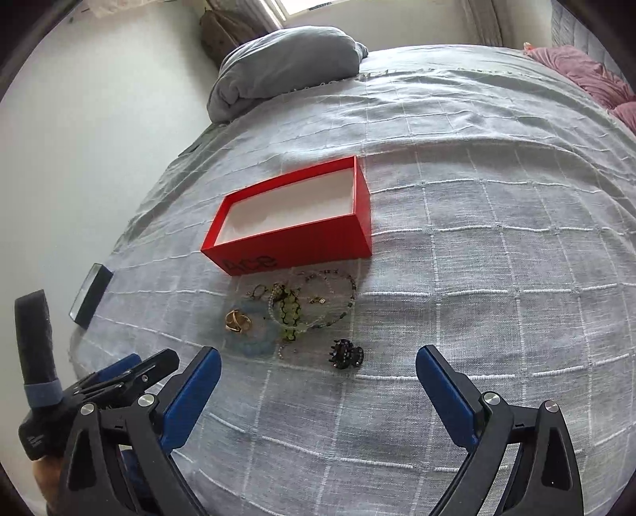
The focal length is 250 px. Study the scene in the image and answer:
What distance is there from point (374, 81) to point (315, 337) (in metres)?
0.697

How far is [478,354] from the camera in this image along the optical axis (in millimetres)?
149

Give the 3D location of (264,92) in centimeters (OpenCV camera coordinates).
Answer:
(-18.5, -63.0, 63.4)

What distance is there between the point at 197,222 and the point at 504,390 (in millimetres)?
500

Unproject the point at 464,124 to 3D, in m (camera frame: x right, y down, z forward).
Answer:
(0.228, -0.243, 0.276)

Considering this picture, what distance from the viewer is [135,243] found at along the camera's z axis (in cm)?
52.3

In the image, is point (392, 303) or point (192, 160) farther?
point (192, 160)

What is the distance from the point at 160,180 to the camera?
0.711 m

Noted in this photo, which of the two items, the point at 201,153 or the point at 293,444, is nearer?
the point at 293,444

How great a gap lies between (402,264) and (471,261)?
0.215ft

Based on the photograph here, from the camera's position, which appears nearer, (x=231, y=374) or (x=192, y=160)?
(x=231, y=374)

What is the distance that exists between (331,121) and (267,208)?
29.9cm

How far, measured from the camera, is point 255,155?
0.463m

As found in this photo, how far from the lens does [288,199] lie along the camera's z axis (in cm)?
26.2

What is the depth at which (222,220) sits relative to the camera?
290 mm

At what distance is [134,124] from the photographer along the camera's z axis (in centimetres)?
99.6

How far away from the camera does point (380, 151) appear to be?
11.64 inches
